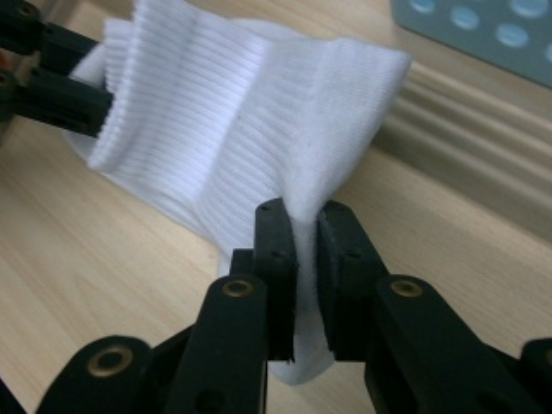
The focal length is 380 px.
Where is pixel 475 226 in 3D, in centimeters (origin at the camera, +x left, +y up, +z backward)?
(-6.9, -0.7, -13.1)

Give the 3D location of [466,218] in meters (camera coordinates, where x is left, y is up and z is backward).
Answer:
(-0.066, -0.004, -0.132)

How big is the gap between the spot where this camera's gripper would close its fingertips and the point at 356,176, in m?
0.045

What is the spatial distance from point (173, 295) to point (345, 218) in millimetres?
100

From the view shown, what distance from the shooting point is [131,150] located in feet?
0.442

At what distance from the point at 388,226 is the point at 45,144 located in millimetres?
177

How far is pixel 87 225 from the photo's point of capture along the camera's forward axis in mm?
179

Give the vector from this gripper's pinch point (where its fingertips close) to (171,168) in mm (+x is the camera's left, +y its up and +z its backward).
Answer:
(44, 21, -23)

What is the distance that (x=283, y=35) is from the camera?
0.137m

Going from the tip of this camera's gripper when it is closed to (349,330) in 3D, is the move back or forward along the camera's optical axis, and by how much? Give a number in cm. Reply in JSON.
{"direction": "back", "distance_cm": 3.9}

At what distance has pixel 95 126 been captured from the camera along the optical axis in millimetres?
143

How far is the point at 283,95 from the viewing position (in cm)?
10.7

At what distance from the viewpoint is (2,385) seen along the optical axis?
18.2cm

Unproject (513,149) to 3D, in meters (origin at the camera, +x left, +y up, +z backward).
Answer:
(-0.082, 0.020, -0.131)

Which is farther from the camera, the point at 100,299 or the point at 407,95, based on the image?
the point at 100,299

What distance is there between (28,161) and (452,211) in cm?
20.6

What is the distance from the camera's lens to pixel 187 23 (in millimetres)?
117

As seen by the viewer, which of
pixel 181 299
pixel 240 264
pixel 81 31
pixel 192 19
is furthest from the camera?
pixel 81 31

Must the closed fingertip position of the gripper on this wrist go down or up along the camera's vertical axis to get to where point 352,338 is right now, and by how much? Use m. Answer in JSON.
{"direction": "down", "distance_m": 0.020}

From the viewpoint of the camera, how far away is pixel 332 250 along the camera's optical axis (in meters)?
0.079

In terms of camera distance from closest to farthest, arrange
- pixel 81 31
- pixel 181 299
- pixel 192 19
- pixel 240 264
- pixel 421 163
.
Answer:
pixel 240 264 → pixel 192 19 → pixel 421 163 → pixel 181 299 → pixel 81 31

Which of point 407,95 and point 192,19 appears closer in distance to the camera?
point 192,19

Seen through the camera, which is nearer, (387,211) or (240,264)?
(240,264)

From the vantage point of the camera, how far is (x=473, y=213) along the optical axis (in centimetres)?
13.2

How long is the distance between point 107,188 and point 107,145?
53 millimetres

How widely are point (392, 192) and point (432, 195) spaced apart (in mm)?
14

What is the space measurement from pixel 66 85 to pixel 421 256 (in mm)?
145
